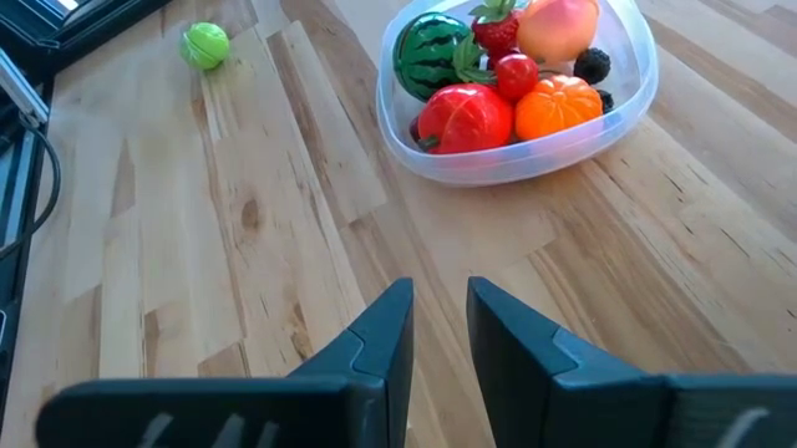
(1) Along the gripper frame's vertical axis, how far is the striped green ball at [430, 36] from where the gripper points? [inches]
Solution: Move 3.2 in up.
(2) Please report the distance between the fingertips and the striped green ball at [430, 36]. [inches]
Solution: 9.2 in away.
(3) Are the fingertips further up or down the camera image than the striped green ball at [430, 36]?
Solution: The fingertips are further down in the camera image.
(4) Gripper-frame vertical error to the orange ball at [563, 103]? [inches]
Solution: Move the gripper 1.5 in up.
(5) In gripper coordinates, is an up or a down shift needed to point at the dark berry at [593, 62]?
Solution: It's up.
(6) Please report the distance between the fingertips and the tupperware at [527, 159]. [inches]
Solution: 6.5 in away.
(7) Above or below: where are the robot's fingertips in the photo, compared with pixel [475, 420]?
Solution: The robot's fingertips appear above pixel [475, 420] in the photo.
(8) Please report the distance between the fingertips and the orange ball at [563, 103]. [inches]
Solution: 7.7 in away.
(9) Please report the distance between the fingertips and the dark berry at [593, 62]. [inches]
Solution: 9.6 in away.
